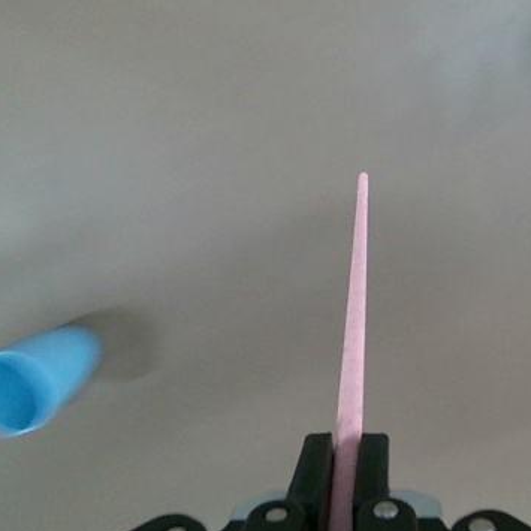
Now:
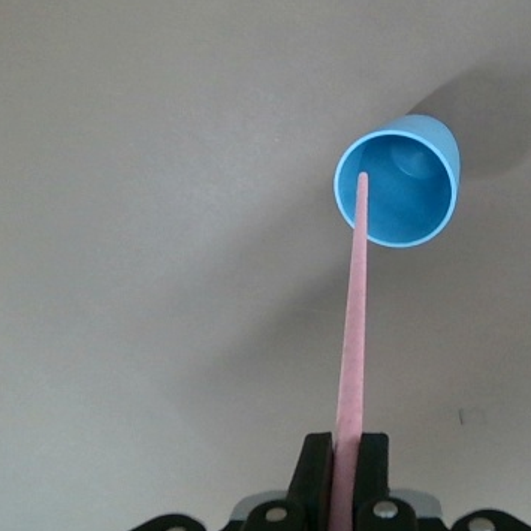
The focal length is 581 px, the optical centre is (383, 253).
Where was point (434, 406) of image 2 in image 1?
out of view
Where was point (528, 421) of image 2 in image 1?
out of view
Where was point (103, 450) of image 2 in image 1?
out of view
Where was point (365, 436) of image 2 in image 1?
on the gripper
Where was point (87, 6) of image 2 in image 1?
out of view
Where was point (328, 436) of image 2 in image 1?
on the gripper
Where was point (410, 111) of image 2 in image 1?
[73, 320]
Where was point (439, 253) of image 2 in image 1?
[78, 426]
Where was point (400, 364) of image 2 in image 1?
[32, 509]
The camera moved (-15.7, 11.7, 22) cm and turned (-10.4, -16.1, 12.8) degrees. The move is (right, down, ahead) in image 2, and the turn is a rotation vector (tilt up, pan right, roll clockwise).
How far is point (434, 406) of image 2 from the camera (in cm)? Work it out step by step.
In image 1: out of view, so can't triangulate
Depth by eye ≈ 57.7 cm
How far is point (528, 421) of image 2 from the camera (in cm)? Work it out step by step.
In image 1: out of view, so can't triangulate
Depth by eye ≈ 55.9 cm
